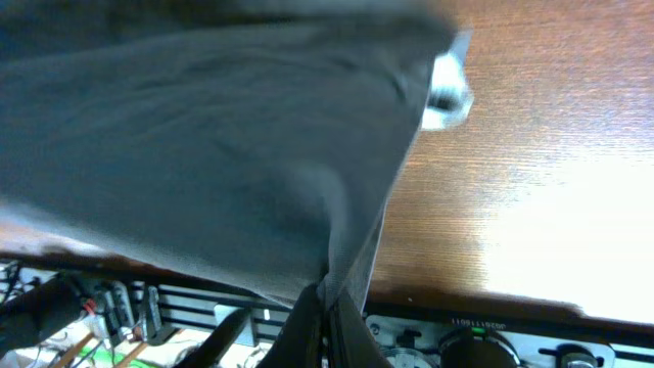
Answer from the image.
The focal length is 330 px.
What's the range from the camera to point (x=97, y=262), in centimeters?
44.4

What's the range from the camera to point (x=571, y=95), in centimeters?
24.6

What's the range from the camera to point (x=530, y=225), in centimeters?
27.9

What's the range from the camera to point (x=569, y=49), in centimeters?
23.9

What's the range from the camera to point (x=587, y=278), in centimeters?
27.7

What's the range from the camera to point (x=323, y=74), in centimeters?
28.4

